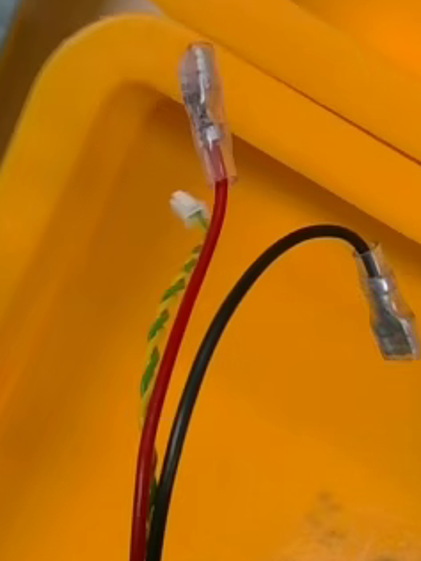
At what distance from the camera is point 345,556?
27.2 cm

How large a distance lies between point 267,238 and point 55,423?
108 mm

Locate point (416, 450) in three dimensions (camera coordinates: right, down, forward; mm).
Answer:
(75, 62, 258)

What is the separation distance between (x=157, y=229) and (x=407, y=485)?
133 mm

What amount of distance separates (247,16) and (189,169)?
0.080 meters

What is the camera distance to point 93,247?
24.7cm

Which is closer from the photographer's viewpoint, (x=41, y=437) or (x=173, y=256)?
(x=173, y=256)

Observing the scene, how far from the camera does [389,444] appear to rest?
25.8 cm

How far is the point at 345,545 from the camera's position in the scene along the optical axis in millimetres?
271

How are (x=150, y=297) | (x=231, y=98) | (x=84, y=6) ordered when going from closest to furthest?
1. (x=231, y=98)
2. (x=84, y=6)
3. (x=150, y=297)

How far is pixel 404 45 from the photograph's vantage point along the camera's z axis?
22.3cm

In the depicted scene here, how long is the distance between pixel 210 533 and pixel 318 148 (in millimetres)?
170

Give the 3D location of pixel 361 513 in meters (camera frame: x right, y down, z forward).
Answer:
(0.058, 0.090, 0.267)

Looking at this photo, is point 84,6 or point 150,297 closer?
point 84,6

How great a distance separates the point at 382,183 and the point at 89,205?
10.6 cm

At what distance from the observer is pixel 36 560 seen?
0.285 meters

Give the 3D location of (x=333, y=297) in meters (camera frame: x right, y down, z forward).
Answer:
(0.041, 0.006, 0.246)

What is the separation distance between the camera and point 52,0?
23.1 cm

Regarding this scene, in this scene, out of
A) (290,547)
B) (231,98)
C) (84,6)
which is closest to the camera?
(231,98)

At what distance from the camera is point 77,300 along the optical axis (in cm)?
25.3

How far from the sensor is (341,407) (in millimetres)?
256

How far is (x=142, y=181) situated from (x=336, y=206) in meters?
0.064

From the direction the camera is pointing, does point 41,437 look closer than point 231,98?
No
